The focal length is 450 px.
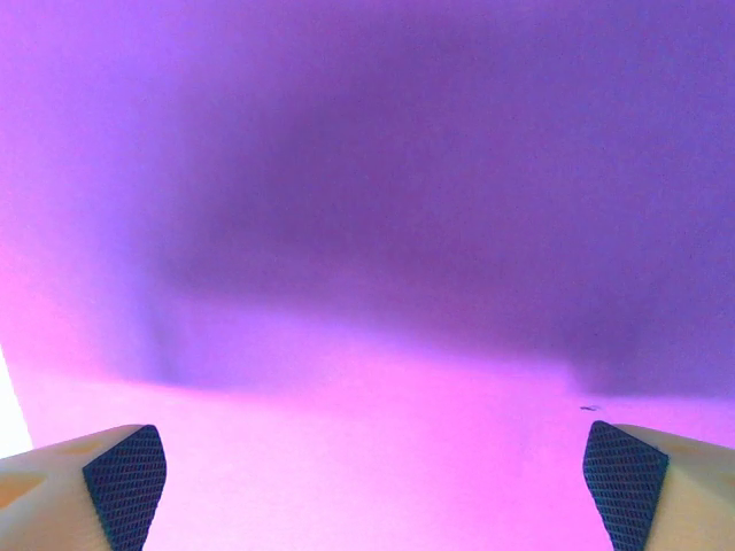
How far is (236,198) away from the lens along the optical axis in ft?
0.306

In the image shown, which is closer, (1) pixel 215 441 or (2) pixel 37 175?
(2) pixel 37 175

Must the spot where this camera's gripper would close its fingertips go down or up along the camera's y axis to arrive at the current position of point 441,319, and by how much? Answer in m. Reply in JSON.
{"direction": "up", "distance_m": 0.026}

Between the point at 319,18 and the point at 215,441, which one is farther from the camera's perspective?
the point at 215,441

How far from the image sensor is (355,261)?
0.097m

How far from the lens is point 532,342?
4.03 inches

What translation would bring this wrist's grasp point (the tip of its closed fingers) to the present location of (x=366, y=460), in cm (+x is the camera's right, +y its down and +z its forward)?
(-0.2, 1.2, 2.3)

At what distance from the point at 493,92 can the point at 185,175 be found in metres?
0.063

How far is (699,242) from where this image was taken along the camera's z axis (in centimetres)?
9.3

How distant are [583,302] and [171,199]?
9.1cm

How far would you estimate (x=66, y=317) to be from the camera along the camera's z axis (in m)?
0.104

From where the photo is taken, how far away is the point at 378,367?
0.106 meters

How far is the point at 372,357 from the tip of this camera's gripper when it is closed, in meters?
0.020

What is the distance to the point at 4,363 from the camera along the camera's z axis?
0.109 metres

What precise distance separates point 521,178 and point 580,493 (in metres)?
0.085

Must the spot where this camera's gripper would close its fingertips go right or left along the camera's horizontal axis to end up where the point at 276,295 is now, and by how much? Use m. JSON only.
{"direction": "left", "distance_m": 0.022}

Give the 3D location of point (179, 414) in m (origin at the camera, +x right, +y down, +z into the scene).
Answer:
(-0.048, 0.034, 0.113)

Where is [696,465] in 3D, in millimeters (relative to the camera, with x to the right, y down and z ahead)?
(52, 29, 70)

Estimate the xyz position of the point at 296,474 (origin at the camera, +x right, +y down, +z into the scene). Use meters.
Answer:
(-0.019, 0.051, 0.118)

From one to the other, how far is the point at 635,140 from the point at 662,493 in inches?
2.49

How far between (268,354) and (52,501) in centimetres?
4.9

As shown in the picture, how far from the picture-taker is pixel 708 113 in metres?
0.084

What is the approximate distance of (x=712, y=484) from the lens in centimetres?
6.5

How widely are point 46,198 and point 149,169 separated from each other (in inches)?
0.96
